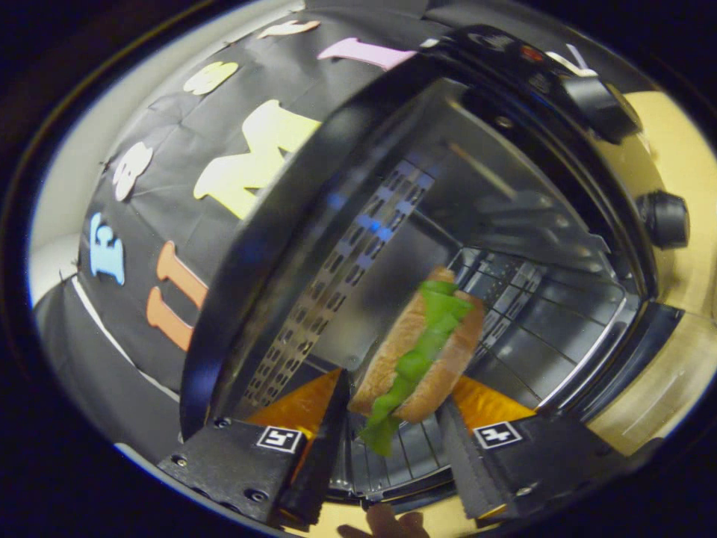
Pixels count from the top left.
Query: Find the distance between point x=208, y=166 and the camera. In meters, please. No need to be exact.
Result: About 0.49 meters.
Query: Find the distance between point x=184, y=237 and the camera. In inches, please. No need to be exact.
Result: I'd estimate 20 inches.
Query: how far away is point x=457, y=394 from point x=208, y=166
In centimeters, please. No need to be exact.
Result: About 70 centimeters apart.
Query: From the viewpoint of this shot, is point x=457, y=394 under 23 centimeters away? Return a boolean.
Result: True
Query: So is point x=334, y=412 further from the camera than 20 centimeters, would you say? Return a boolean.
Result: False
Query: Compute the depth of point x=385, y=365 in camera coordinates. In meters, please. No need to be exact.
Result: It's roughly 0.10 meters from the lens.
